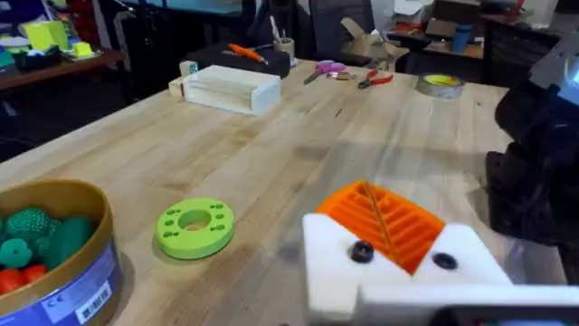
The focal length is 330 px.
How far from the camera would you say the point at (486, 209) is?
43.6 cm.
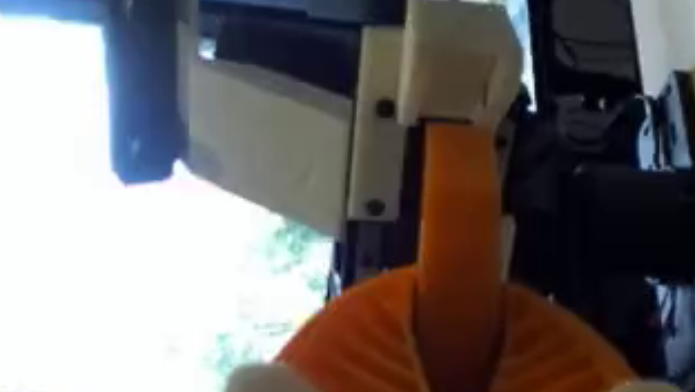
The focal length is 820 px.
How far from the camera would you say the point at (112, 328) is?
251.9 cm.
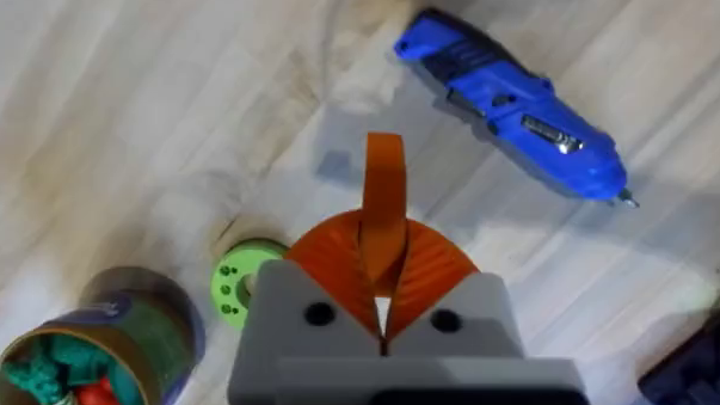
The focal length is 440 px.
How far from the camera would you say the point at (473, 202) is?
37.8 cm.
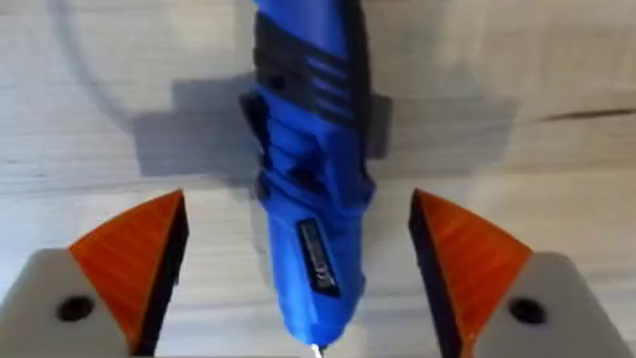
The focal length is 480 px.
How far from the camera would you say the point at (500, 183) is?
26.7 cm.
